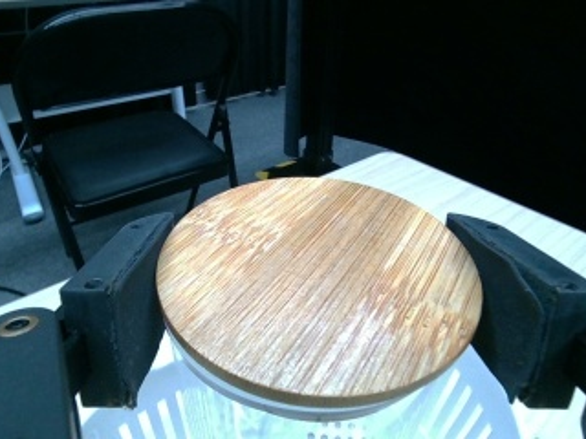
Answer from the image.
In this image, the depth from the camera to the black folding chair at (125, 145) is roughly 98 centimetres.
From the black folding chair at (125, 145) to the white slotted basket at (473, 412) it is 99 centimetres.
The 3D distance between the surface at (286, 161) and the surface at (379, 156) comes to 133 centimetres.
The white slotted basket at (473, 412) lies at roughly 16 centimetres from the camera.
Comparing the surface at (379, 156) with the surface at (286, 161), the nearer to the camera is the surface at (379, 156).
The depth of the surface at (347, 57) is 119 centimetres.
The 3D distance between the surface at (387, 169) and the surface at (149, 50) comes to 51 centimetres.
